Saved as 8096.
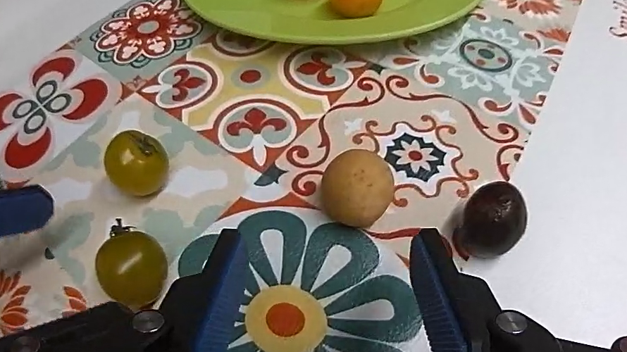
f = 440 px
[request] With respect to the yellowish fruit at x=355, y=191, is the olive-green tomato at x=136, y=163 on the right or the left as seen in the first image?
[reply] left
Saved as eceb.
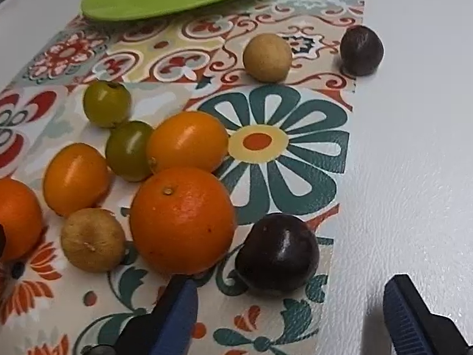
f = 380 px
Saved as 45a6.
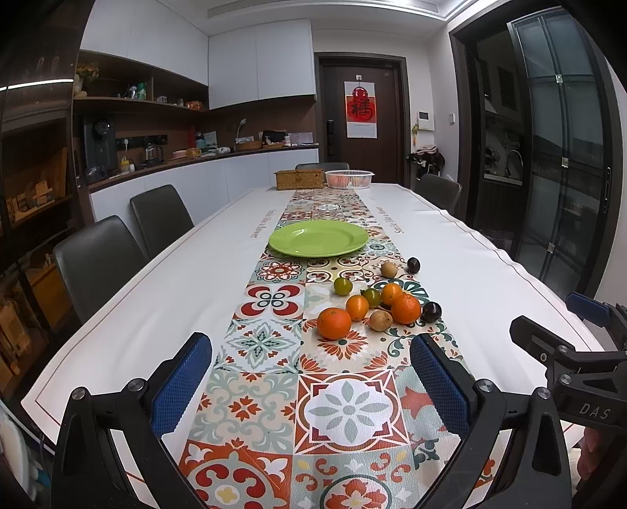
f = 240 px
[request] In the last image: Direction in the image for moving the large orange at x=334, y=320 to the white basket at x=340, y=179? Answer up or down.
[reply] up
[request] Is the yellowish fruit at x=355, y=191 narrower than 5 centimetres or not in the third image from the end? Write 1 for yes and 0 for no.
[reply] 1
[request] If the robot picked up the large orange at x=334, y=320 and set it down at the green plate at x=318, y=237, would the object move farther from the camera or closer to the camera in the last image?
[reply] farther
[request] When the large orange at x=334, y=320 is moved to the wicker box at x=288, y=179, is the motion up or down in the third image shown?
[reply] up
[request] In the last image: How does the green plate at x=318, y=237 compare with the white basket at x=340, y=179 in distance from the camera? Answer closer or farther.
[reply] closer
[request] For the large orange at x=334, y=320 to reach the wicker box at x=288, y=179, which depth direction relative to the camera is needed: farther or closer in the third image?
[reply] farther
